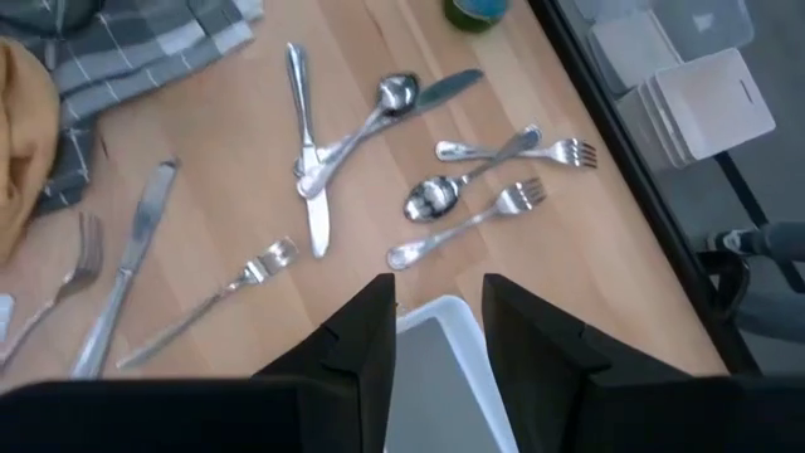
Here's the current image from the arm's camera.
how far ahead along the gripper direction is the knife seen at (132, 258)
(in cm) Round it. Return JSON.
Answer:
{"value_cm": 22}
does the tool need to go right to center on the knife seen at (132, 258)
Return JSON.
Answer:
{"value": false}
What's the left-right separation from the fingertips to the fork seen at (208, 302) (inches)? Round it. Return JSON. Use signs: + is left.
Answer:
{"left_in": 7}
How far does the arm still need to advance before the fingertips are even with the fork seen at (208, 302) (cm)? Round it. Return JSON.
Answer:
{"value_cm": 21}
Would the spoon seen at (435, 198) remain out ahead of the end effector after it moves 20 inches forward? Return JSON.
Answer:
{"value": false}
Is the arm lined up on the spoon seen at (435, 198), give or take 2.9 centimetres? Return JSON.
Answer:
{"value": false}
